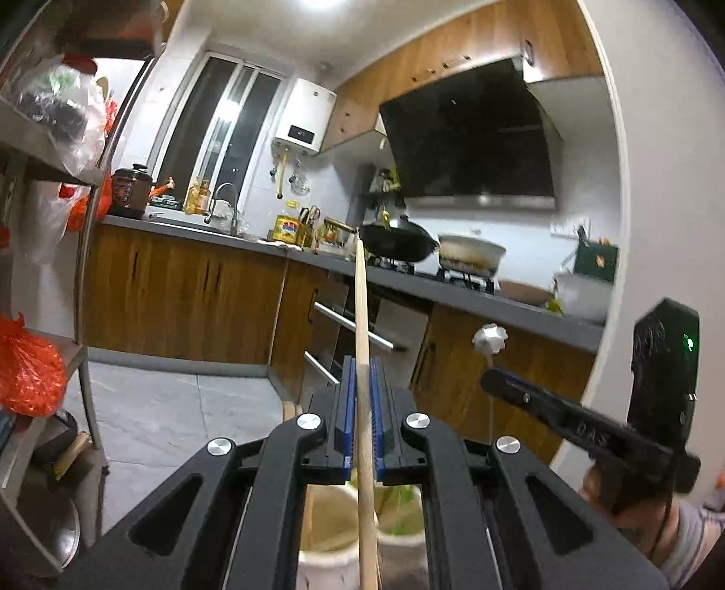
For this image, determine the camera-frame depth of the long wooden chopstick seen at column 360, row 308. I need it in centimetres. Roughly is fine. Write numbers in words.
Sixteen centimetres

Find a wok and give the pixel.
column 401, row 242

